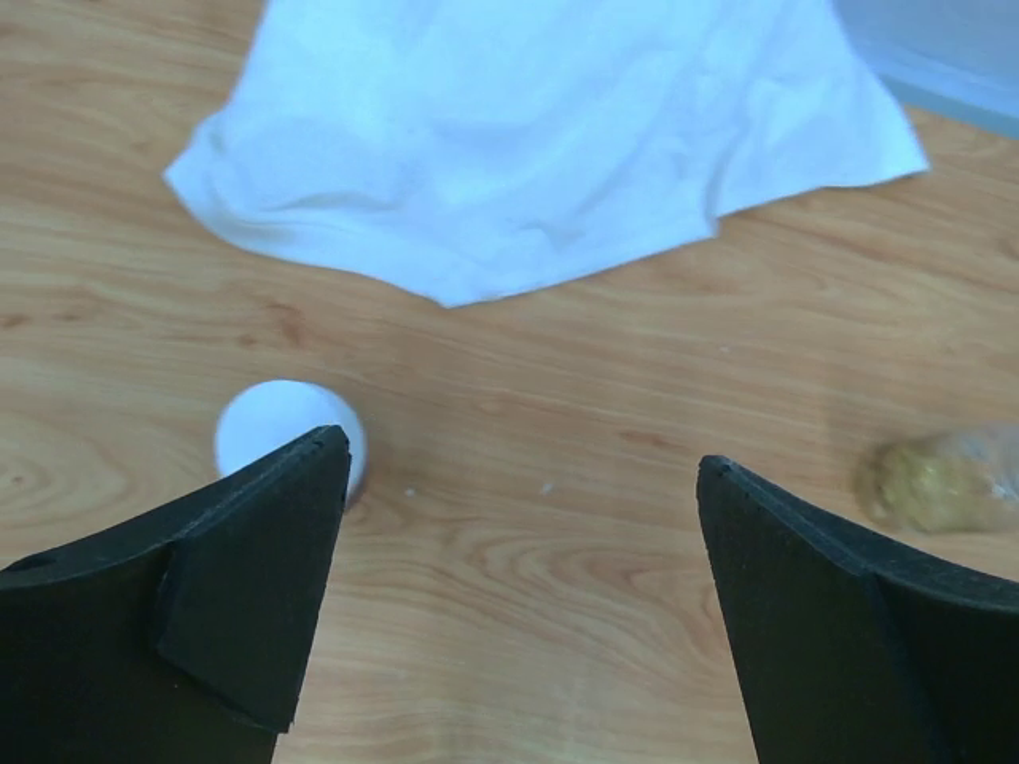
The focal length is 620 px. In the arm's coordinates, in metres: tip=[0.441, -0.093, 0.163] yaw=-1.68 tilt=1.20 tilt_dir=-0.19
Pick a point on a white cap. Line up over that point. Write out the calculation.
White cap: pixel (274, 413)
Going straight down, the gripper lands at: (454, 523)
Gap right in the picture ≈ -0.068 m
Gap up in the picture ≈ 0.023 m
Picture right, in the arm's axes = (cos(yaw), sin(yaw)) = (cos(-1.68), sin(-1.68)) = (-0.109, -0.994)
Picture up, in the arm's axes = (-sin(yaw), cos(yaw)) = (0.994, -0.109)
Move = gap right × picture right + gap up × picture up = -0.068 × (-0.109, -0.994) + 0.023 × (0.994, -0.109) = (0.030, 0.065) m
Goal = tip + move = (0.441, -0.093) + (0.030, 0.065) = (0.471, -0.028) m
Distance to move = √(0.030² + 0.065²) = 0.072 m
Lined up already (within 0.02 m)? 0.072 ≥ 0.02, so no
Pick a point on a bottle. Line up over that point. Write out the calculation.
Bottle: pixel (952, 481)
Going straight down, the gripper lands at: (454, 523)
Gap right in the picture ≈ 0.218 m
Gap up in the picture ≈ 0.022 m
Picture right, in the arm's axes = (cos(yaw), sin(yaw)) = (cos(-1.68), sin(-1.68)) = (-0.109, -0.994)
Picture up, in the arm's axes = (-sin(yaw), cos(yaw)) = (0.994, -0.109)
Move = gap right × picture right + gap up × picture up = 0.218 × (-0.109, -0.994) + 0.022 × (0.994, -0.109) = (-0.002, -0.219) m
Goal = tip + move = (0.441, -0.093) + (-0.002, -0.219) = (0.439, -0.312) m
Distance to move = √((-0.002)² + (-0.219)²) = 0.219 m
Lined up already (within 0.02 m)? 0.219 ≥ 0.02, so no
